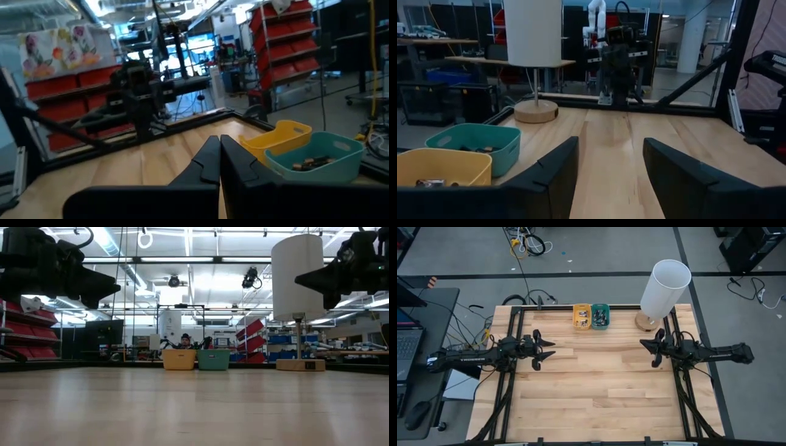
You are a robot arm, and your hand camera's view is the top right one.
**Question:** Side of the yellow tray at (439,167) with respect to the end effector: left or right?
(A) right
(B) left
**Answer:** B

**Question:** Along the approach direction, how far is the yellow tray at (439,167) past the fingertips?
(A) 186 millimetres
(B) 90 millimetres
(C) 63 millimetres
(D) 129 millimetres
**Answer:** A

